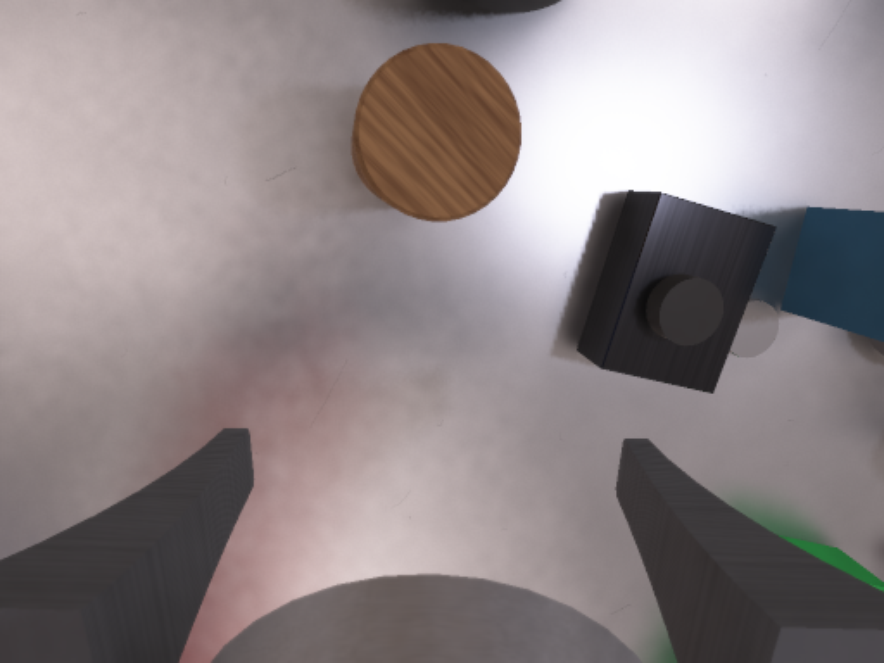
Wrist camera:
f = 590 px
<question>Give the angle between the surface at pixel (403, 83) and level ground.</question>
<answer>0 deg</answer>
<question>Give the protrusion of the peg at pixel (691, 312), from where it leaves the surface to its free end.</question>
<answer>9 mm</answer>
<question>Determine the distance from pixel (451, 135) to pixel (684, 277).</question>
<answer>103 mm</answer>
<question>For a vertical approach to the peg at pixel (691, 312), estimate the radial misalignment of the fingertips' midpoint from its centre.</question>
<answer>95 mm</answer>
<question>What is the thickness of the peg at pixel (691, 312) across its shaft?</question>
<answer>23 mm</answer>
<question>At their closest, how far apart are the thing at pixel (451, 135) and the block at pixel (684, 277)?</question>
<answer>61 mm</answer>
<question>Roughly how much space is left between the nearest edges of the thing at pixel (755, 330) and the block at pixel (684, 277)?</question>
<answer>10 mm</answer>
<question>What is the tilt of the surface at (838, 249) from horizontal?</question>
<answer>90 deg</answer>
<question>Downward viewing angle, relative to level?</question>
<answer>73 deg</answer>
